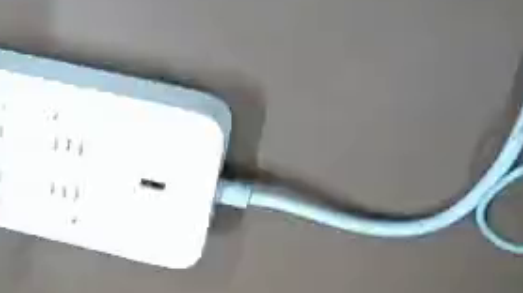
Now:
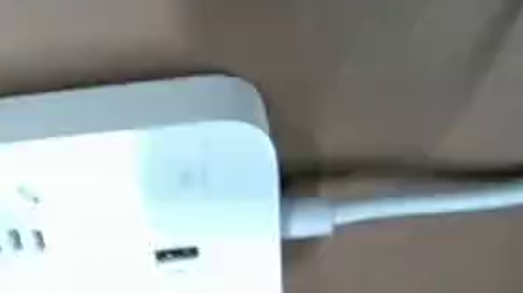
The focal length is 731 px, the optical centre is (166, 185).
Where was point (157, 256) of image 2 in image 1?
[141, 182]
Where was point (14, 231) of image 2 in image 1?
[68, 140]
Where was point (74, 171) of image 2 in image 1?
[112, 116]
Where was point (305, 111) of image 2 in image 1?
[255, 133]
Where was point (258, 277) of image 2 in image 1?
[195, 216]
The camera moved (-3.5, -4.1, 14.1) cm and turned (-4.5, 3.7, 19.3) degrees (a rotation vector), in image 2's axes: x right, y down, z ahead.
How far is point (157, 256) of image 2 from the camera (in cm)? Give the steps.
In image 1: (141, 182)
Lens distortion: small
Without the rotation = (141, 182) rotated by (4.5, -3.7, -19.3) degrees = (85, 142)
Shift in y = 142 - 256 = -114 px
Pixels from centre = 142 - 185 = -43 px
Depth = (focal length · move down - pixels from centre · move ahead) / shift = (731 · (-4.1) - (-43) · 14.1) / (-114) = (-2997.1 - (-606.3)) / (-114) = -2390.8 / (-114) = 21.0 cm
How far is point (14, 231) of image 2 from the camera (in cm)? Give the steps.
In image 1: (68, 140)
Lens distortion: small
Without the rotation = (68, 140) rotated by (4.5, -3.7, -19.3) degrees = (0, 126)
Shift in y = 126 - 231 = -105 px
Pixels from centre = 126 - 185 = -59 px
Depth = (focal length · move down - pixels from centre · move ahead) / shift = (731 · (-4.1) - (-59) · 14.1) / (-105) = (-2997.1 - (-831.9)) / (-105) = -2165.2 / (-105) = 20.6 cm
